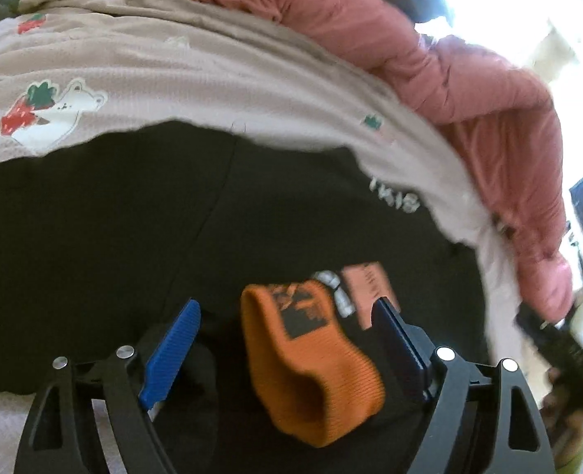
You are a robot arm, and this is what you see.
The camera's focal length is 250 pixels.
Input: The surface at (401,296): less than 30cm from camera?
Output: Yes.
Input: Distance of the surface at (175,213) from the lens?
Output: Around 12.8cm.
Input: what depth is the surface at (217,124) at
Output: Around 18.9cm.
Input: What is the direct line distance between the surface at (479,199) and the surface at (175,213)?
Output: Around 70.1cm.
